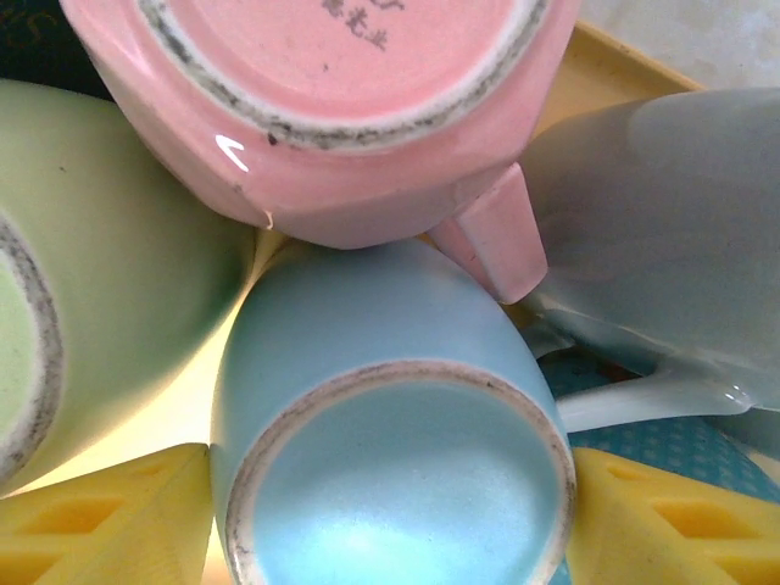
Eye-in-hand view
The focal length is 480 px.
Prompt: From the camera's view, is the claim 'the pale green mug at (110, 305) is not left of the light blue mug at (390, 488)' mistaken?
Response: yes

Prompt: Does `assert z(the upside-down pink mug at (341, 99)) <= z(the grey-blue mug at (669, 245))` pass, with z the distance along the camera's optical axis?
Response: yes

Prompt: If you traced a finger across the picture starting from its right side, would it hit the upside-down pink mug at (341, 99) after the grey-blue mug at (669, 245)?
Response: yes

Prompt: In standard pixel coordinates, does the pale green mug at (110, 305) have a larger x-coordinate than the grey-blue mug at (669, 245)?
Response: no

